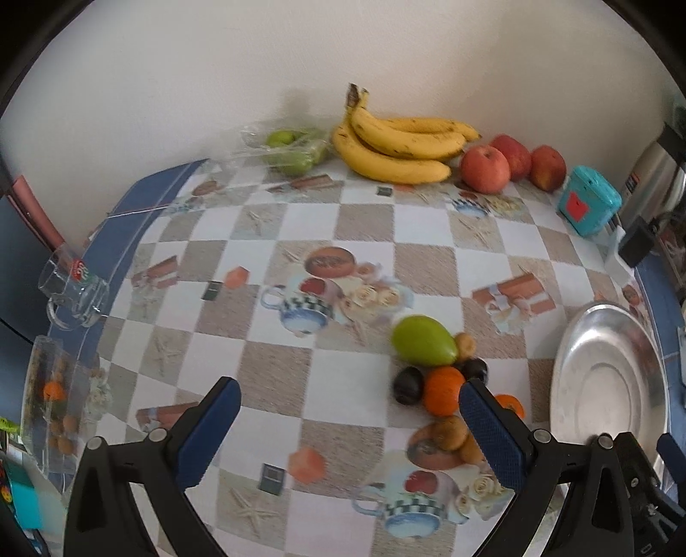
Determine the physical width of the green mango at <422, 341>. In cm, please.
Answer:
5.1cm.
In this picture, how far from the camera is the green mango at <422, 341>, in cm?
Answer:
18.8cm.
